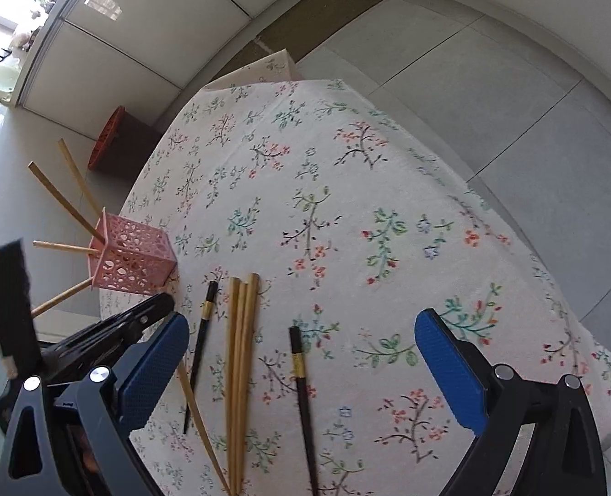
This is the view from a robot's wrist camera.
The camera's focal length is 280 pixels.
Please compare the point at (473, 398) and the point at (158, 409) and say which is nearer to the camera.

The point at (473, 398).

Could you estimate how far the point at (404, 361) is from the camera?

16.4 cm.

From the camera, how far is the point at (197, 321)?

28.4 cm.

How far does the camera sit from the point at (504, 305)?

13.6 cm.

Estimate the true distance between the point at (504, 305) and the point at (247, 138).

30.2 cm.

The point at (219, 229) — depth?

29.5 cm.

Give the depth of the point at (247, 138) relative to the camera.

30.7 cm.

